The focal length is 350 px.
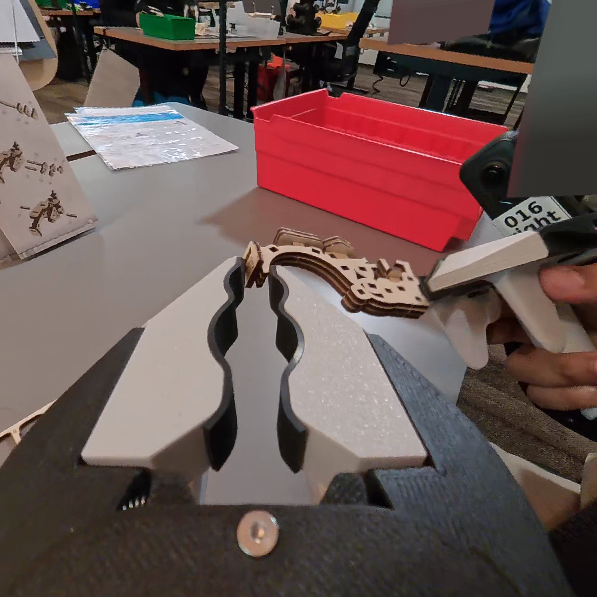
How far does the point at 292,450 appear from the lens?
77mm

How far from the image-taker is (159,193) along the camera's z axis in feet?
1.48

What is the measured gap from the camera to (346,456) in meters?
0.07

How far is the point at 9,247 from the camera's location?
0.30 meters

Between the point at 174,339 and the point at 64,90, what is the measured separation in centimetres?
471.6

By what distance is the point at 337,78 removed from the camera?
11.613 feet

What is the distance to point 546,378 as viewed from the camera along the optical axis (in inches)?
8.52

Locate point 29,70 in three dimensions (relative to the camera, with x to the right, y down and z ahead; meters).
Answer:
(-0.282, -0.237, 0.330)

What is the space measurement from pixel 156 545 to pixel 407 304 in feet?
0.46

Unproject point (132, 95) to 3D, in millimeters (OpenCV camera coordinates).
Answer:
(-1175, -1416, 2296)

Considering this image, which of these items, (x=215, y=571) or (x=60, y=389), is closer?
(x=215, y=571)

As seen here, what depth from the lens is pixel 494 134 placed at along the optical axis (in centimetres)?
49.7

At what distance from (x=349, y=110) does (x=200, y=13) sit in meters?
3.18

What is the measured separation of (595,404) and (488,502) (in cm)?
19.8

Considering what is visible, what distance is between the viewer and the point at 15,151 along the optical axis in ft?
0.96

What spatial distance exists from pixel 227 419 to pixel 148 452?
0.055 feet

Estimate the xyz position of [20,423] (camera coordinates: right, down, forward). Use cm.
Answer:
(-17.2, 7.7, 19.4)

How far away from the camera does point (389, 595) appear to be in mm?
46

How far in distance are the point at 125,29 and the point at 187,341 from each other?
2864mm
